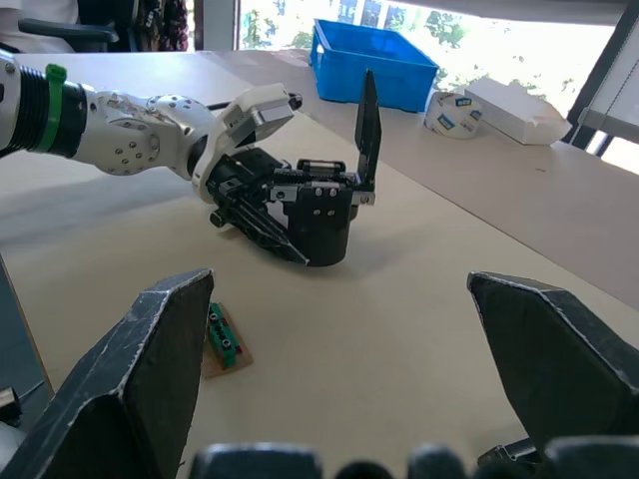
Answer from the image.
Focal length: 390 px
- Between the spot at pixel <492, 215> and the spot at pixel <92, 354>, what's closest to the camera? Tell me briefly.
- The spot at pixel <92, 354> is nearer.
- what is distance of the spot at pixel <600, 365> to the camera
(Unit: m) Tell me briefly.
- That's 0.061 m.
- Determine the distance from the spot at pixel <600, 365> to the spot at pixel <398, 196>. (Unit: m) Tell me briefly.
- About 0.357 m.
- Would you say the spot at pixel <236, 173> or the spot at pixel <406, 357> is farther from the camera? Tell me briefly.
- I'd go with the spot at pixel <236, 173>.
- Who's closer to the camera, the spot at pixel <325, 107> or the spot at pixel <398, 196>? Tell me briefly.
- The spot at pixel <398, 196> sits closer.
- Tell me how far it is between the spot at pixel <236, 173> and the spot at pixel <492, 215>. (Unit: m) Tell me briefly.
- Around 0.264 m.
